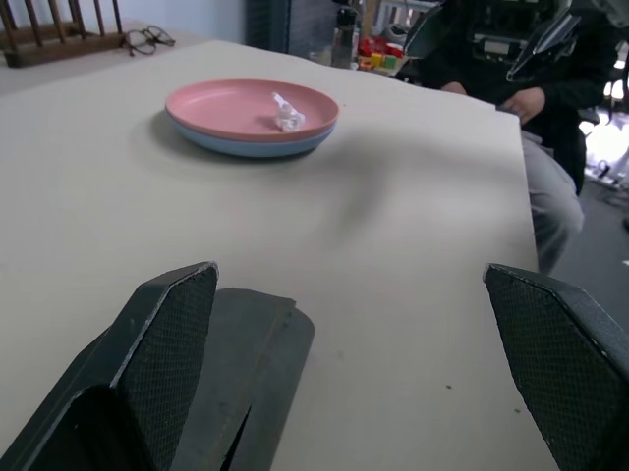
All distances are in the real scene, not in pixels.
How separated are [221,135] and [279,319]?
202mm

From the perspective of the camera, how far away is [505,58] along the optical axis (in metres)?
0.272

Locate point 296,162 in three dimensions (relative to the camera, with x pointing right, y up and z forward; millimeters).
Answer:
(-22, 76, 393)

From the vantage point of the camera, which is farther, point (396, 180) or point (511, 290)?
point (396, 180)

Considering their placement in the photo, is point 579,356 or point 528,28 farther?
point 528,28

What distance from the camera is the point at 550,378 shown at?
7.4 centimetres

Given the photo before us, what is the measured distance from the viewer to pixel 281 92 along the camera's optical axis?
49.7 centimetres

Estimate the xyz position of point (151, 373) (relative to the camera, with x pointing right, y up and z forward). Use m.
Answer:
(-0.028, -0.023, 0.065)

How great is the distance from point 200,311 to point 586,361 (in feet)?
0.251

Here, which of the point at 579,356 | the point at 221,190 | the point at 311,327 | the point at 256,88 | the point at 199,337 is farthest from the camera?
the point at 256,88

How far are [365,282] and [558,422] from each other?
19.8 centimetres

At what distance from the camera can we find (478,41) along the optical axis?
0.281 m

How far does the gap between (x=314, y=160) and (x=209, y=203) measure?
0.128 m

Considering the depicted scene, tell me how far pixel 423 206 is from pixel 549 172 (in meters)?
0.717

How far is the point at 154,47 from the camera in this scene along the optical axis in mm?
684

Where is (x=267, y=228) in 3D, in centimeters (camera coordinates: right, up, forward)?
(-3.9, 0.7, 30.3)

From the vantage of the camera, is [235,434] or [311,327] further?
[311,327]

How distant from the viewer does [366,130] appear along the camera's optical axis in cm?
48.2

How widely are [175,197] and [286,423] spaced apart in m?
0.211

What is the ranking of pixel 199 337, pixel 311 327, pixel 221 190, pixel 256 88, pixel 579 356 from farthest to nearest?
1. pixel 256 88
2. pixel 221 190
3. pixel 311 327
4. pixel 199 337
5. pixel 579 356

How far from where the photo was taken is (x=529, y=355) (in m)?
0.081

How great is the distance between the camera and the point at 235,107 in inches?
18.43

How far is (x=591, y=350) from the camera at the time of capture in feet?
0.207
